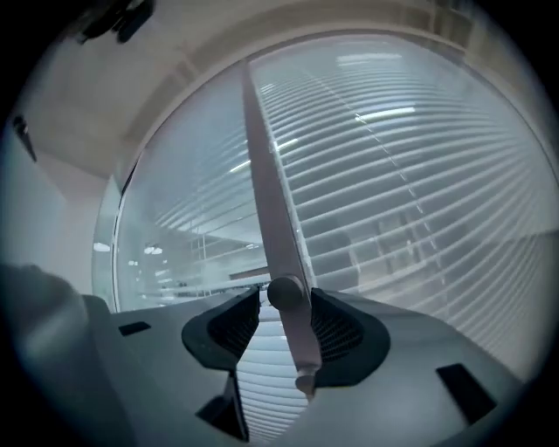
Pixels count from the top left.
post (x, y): <267, 192>
